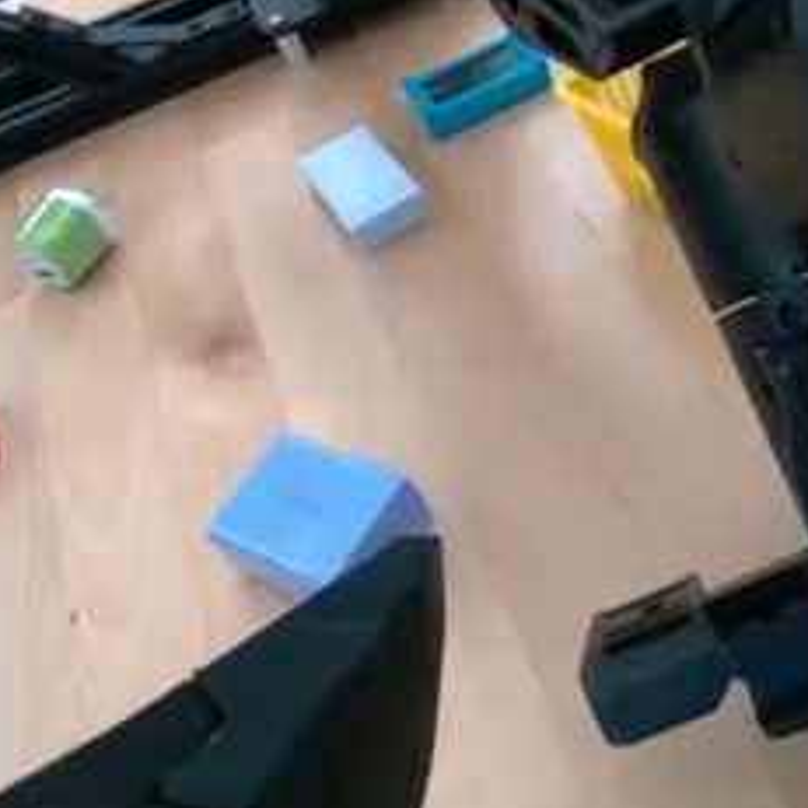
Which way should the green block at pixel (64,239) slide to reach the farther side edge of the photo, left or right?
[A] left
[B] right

B

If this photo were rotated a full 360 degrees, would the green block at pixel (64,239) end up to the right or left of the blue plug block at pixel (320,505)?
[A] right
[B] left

B

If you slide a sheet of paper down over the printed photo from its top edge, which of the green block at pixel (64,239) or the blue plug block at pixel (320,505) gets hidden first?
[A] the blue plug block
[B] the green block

B

